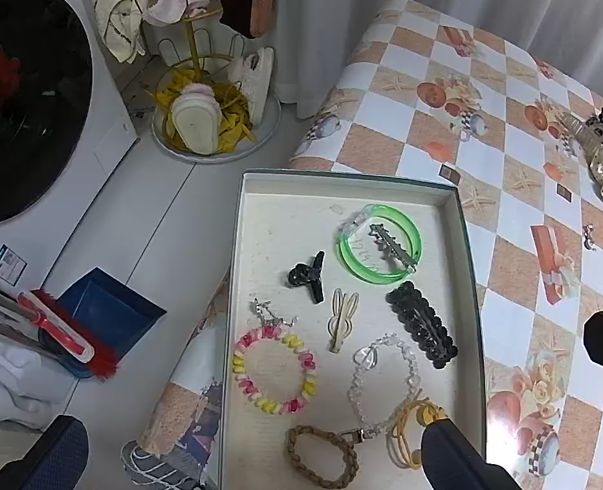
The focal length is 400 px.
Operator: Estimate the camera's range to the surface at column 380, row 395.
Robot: 31.0 centimetres
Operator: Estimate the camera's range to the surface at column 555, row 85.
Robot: 56.5 centimetres
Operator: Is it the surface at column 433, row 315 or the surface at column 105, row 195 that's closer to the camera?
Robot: The surface at column 433, row 315
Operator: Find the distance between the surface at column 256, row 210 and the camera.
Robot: 38.1 centimetres
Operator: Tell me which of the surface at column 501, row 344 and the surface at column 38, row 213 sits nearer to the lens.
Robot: The surface at column 501, row 344
